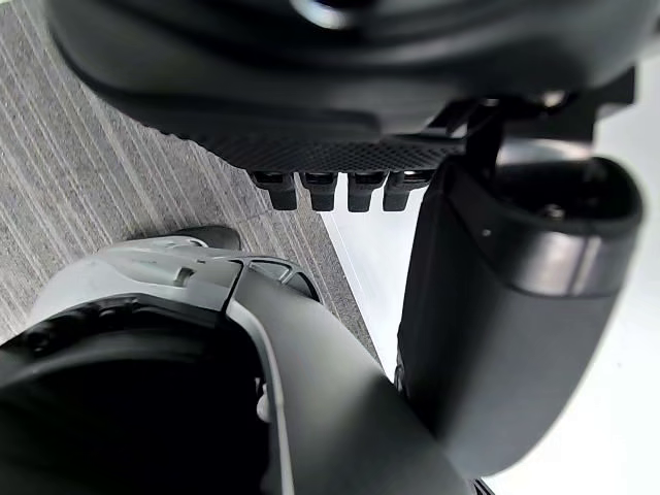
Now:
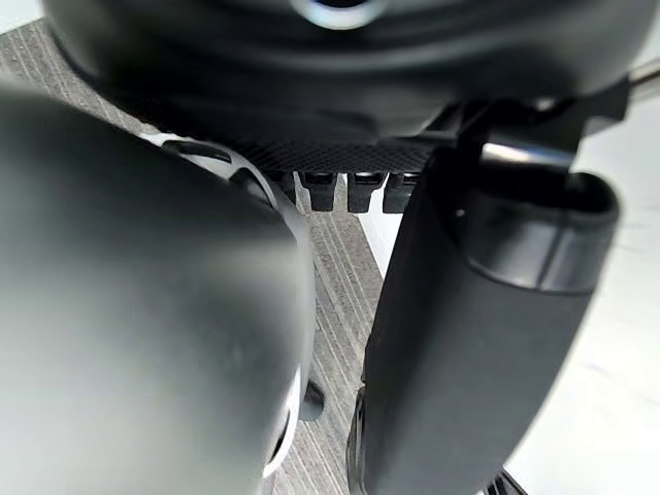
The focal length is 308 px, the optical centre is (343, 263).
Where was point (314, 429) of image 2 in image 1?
hidden
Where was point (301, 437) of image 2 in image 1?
hidden
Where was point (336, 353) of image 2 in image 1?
hidden
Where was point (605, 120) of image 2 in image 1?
on the gripper
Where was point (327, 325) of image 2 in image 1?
hidden
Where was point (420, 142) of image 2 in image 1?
on the gripper
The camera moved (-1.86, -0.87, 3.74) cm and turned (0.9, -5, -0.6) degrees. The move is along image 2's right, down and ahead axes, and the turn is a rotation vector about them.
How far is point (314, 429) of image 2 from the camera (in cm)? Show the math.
Same point in image 1: hidden, so can't triangulate
Depth ≈ 59.6 cm
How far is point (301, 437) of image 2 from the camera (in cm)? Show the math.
Same point in image 1: hidden, so can't triangulate
Depth ≈ 59.2 cm
